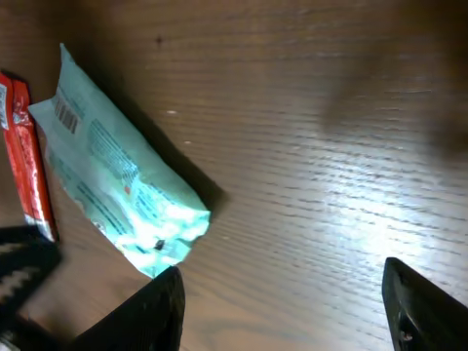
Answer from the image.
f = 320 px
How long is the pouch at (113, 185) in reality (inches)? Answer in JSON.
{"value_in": 4.9}
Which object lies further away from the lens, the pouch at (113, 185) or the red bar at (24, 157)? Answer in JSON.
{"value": "red bar"}
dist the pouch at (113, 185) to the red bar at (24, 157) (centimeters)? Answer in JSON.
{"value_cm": 12.6}
